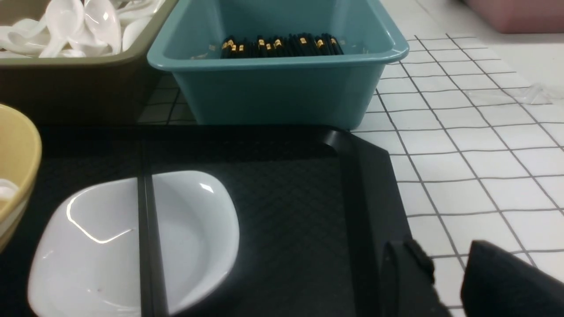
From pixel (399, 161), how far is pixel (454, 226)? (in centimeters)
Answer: 8.7 centimeters
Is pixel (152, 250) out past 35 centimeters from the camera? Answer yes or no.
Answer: no
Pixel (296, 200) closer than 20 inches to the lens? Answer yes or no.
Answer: yes
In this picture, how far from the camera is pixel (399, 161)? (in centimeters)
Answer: 37.5 centimeters
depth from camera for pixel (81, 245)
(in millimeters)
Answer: 271 millimeters
